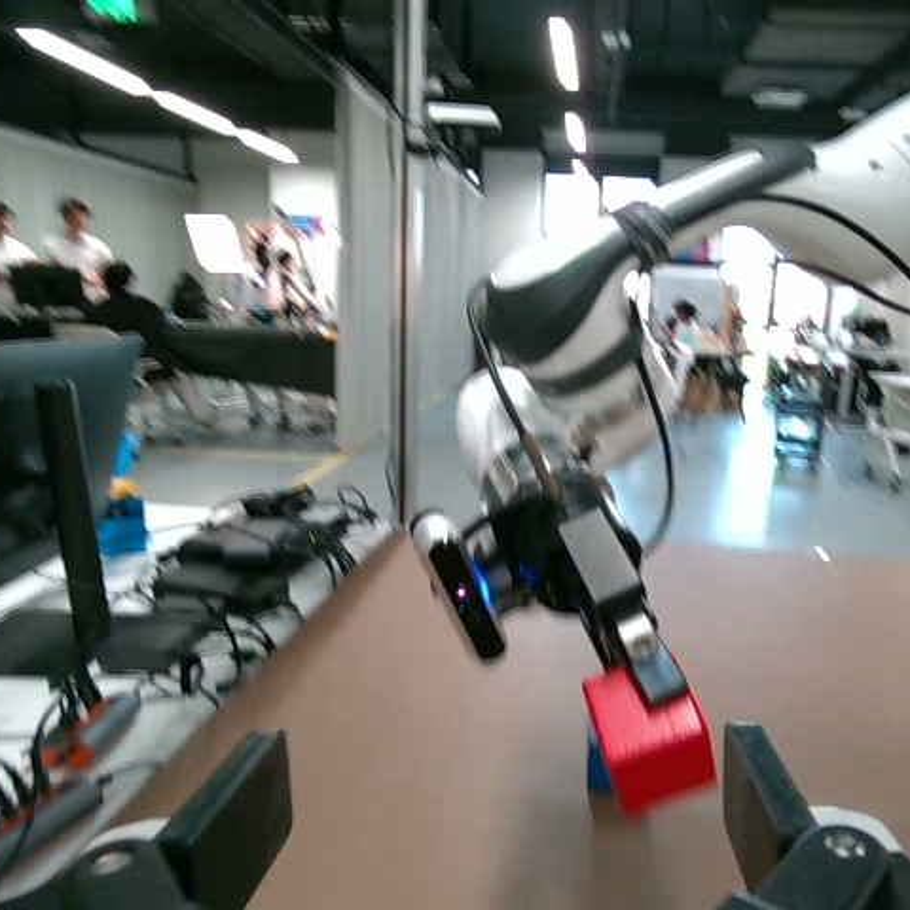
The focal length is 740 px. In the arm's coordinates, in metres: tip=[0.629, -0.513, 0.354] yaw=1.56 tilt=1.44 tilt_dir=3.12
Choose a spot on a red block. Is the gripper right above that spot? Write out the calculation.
Red block: at (656, 753)
Where the gripper would land: below the picture
Offset right in the picture ≈ 0.074 m
Offset up in the picture ≈ 0.224 m
Picture right, in the arm's axes = (cos(yaw), sin(yaw)) = (cos(1.56), sin(1.56)) = (0.011, 1.000)
Picture up, in the arm's axes = (-sin(yaw), cos(yaw)) = (-1.000, 0.011)
Move = offset right × picture right + offset up × picture up = 0.074 × (0.011, 1.000) + 0.224 × (-1.000, 0.011) = (-0.223, 0.076) m
New position = tip + move = (0.629, -0.513) + (-0.223, 0.076) = (0.406, -0.437) m
Length of the move = √((-0.223)² + 0.076²) = 0.236 m
Lined up (within 0.02 m)? 0.236 ≥ 0.02, so no
